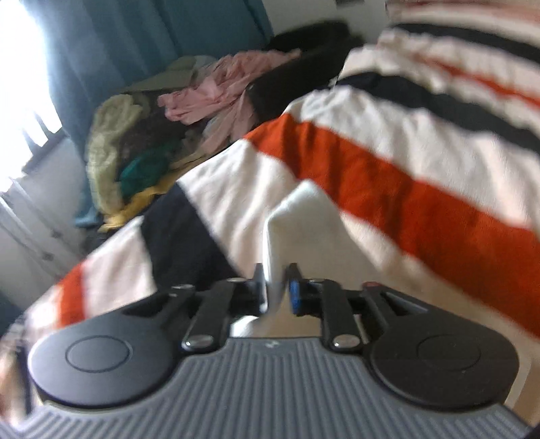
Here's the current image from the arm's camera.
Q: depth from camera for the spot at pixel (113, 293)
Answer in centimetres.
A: 24.8cm
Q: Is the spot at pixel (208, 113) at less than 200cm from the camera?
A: yes
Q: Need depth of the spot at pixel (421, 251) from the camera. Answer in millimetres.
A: 177mm
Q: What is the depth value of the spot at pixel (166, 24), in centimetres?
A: 105.5cm
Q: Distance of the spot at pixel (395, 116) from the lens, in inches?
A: 12.2in
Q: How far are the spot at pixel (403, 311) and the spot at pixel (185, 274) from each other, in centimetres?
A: 21.7cm
